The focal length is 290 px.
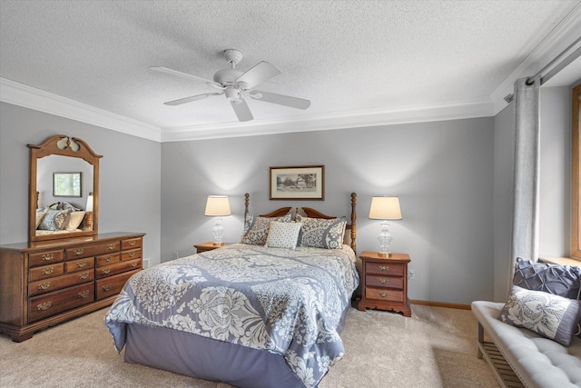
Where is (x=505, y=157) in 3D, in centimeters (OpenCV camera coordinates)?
(238, -40, 318)

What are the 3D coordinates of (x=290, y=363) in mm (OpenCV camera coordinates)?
(-3, 1080, 1836)

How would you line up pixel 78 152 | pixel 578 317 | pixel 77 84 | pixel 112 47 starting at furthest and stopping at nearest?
1. pixel 78 152
2. pixel 77 84
3. pixel 112 47
4. pixel 578 317

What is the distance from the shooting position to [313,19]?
78.4 inches

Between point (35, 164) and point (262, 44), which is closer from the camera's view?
point (262, 44)

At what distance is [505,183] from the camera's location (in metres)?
3.17

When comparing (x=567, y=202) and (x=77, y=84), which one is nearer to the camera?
(x=567, y=202)

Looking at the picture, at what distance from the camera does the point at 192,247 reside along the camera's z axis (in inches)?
196

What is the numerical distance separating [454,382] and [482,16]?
8.53 ft

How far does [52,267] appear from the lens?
3.02 metres

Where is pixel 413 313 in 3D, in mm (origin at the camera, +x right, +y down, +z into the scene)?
(1476, 1438, 3443)

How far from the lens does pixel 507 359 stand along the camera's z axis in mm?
1724

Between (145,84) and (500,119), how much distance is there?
4.05 meters

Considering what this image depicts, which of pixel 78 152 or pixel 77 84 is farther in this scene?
pixel 78 152

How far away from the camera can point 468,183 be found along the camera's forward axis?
3.64 metres

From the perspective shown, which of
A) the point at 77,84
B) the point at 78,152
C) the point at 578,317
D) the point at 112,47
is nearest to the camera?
the point at 578,317

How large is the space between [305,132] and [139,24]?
8.74ft

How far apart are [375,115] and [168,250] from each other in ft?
13.5

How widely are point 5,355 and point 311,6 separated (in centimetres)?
371

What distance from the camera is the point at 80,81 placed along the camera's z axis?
10.1 ft

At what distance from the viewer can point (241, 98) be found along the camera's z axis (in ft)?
8.29

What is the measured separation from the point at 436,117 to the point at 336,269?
8.08 feet

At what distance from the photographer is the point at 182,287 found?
7.06ft
